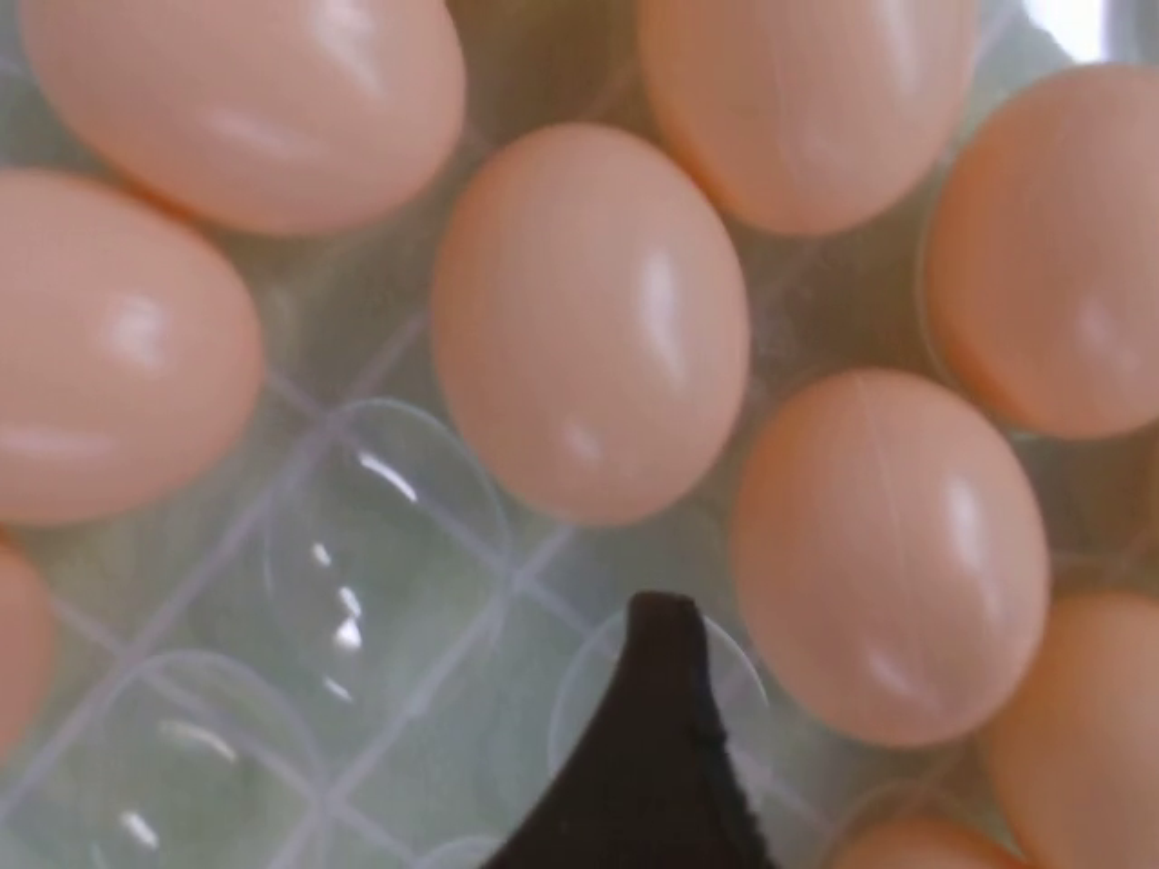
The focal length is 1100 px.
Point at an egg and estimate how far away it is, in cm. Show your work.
Pixel: (589, 308)
Edge pixels: (590, 125), (590, 524)
Size in the image = 524 - 125 = 399 px
Actual size ~ 5.6 cm
Distance = focal length * actual size / size in the image = 1100 * 5.6 / 399 = 15.4 cm
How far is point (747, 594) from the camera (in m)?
0.163
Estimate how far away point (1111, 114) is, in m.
0.146
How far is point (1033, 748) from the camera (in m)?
0.170
